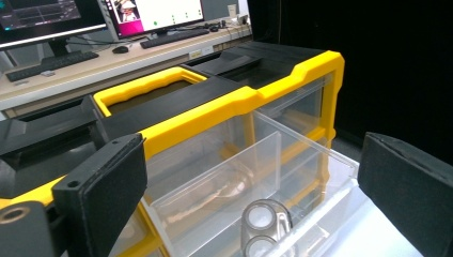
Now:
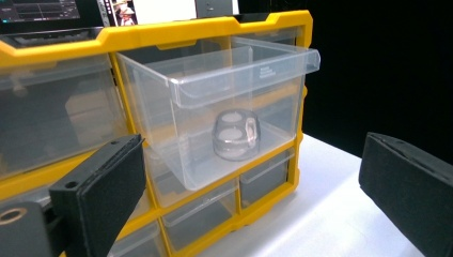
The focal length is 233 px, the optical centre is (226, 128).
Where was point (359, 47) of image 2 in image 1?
[380, 32]
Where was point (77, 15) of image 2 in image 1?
[78, 15]
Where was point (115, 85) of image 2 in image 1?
hidden
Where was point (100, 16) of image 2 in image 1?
[101, 13]
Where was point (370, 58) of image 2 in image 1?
[392, 44]
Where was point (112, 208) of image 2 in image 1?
on the gripper
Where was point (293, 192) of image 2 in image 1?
hidden
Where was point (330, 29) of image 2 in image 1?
[348, 13]
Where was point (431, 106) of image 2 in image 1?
out of view
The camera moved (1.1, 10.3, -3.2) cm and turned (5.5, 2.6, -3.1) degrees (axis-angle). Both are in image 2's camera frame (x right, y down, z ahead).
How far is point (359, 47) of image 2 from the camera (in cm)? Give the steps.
In image 1: (380, 32)
Lens distortion: small
With the camera's turn undone = (380, 32) rotated by (-5.5, -2.6, 3.1) degrees = (365, 67)
Disparity in y = 67 - 47 = 20 px
Pixels from centre = 67 - 128 = -61 px
Depth = (focal length · move down - pixels from centre · move ahead) / disparity = (233 · 10.3 - (-61) · (-3.2)) / 20 = (2399.9 - 195.2) / 20 = 2204.7 / 20 = 110.2 cm
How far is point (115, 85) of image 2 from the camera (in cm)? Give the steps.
In image 1: hidden, so can't triangulate
Depth ≈ 20.4 cm
